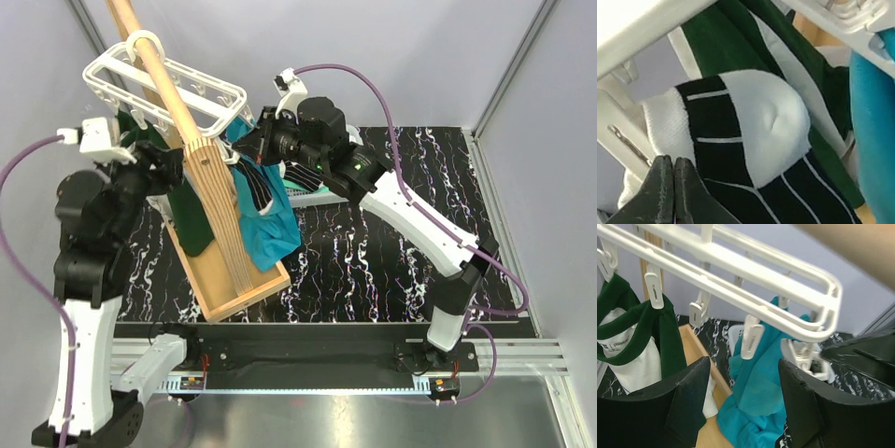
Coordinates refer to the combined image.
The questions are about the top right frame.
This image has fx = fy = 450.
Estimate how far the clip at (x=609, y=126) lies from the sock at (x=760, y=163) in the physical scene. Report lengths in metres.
0.062 metres

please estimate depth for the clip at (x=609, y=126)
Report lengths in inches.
6.6 inches

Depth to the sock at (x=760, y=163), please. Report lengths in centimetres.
18.1 centimetres

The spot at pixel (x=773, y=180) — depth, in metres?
0.183 metres

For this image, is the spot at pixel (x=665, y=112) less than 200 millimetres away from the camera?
yes

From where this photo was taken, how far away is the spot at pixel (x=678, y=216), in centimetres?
9.5 centimetres

